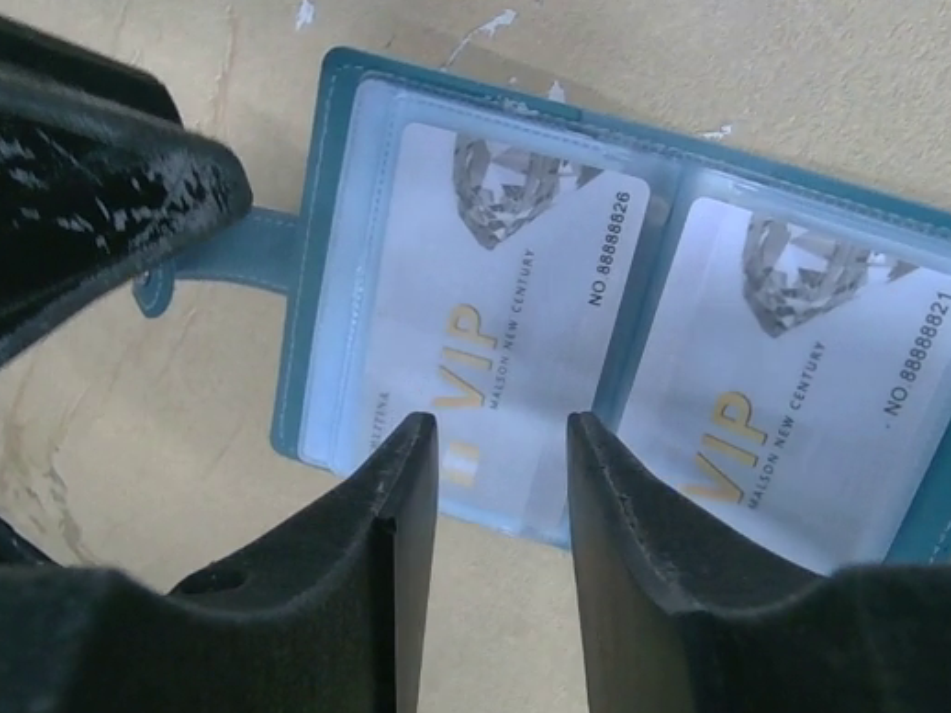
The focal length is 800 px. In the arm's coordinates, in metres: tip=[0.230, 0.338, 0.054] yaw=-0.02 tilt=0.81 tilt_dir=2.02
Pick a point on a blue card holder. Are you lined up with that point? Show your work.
Blue card holder: pixel (274, 254)
Where the gripper would land if it went straight down: (558, 392)
Offset right in the picture: about -0.071 m
Offset up in the picture: about 0.029 m
Picture right, in the arm's axes = (cos(yaw), sin(yaw)) = (cos(-0.02), sin(-0.02)) = (1.000, -0.020)
Picture up, in the arm's axes = (-sin(yaw), cos(yaw)) = (0.020, 1.000)
Move = offset right * picture right + offset up * picture up = -0.071 * (1.000, -0.020) + 0.029 * (0.020, 1.000) = (-0.070, 0.030) m
Goal = tip + move = (0.230, 0.338) + (-0.070, 0.030) = (0.160, 0.368) m
Distance to move = sqrt((-0.070)^2 + 0.030^2) = 0.076 m
Lined up (within 0.02 m)? 0.076 >= 0.02, so no
